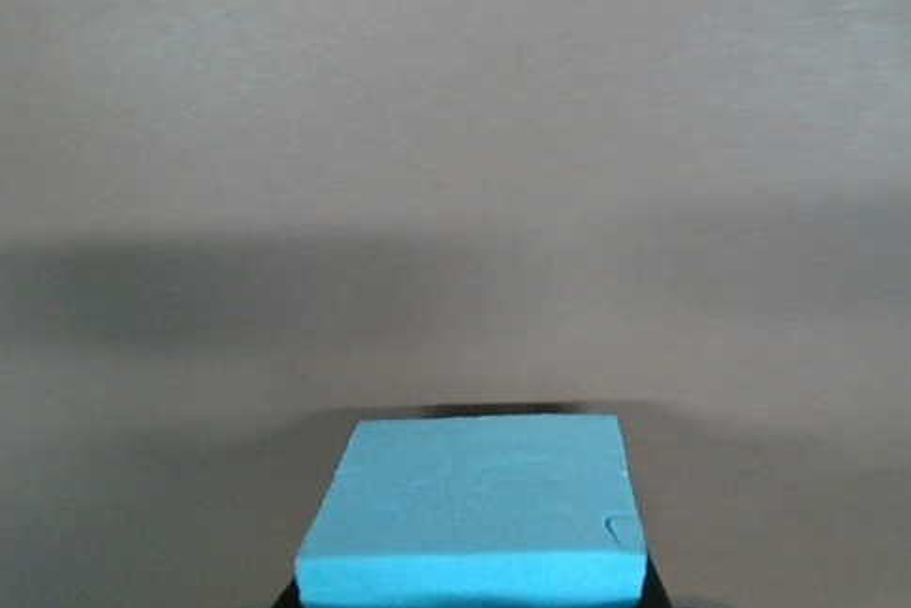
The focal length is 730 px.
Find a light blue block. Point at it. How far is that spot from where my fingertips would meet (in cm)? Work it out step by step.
Where the fingertips would meet: at (483, 552), depth ≈ 16.4 cm
Light blue block: at (471, 561), depth ≈ 11.7 cm
Forward = object depth - fingertip depth = 11.7 - 16.4 = -4.7 cm
Right of the fingertips ≈ 0.1 cm
Down from the fingertips ≈ -1.6 cm
Distance = √(forward² + right² + down²) = √((-4.7)² + 0.1² + (-1.6)²) = 5.0 cm
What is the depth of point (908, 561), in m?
0.199
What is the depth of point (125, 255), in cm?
19.7
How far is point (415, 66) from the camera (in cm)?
18.4
